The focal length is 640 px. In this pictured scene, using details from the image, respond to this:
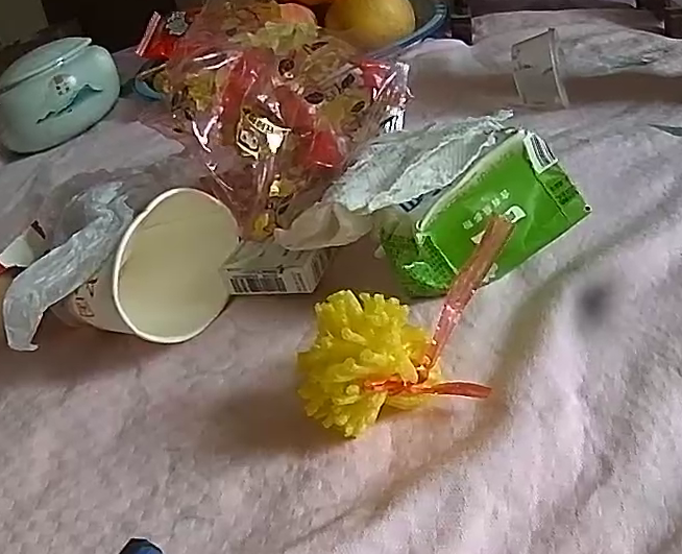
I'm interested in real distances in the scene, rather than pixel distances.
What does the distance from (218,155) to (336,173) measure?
54mm

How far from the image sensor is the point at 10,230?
442 mm

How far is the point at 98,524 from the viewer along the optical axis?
21.3cm

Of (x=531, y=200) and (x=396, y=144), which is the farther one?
(x=396, y=144)

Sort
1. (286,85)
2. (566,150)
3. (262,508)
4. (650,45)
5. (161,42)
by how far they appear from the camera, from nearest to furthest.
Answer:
(262,508) < (286,85) < (566,150) < (650,45) < (161,42)

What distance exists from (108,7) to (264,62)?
2.343m

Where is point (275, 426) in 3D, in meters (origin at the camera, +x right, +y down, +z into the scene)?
(-0.025, 0.055, 0.234)

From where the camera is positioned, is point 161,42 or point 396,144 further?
point 161,42

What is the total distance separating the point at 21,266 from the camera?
1.039ft

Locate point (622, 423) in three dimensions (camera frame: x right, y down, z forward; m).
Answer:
(0.095, 0.048, 0.198)

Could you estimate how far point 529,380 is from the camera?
0.219 metres

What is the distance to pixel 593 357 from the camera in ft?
0.734

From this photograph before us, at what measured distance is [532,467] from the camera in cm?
19.2

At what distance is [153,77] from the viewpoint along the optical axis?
0.595 metres

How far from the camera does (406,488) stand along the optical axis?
19.6cm

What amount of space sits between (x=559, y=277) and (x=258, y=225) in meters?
0.133

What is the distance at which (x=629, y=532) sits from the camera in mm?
165

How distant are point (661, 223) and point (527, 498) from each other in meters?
0.166

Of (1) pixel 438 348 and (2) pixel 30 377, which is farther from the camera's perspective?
(2) pixel 30 377

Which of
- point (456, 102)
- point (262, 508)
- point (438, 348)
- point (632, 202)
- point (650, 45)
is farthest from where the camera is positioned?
point (650, 45)

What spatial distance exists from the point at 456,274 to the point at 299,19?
362mm

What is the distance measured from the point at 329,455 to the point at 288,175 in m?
0.131

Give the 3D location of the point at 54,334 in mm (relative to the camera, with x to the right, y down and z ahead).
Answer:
(-152, 26, 315)
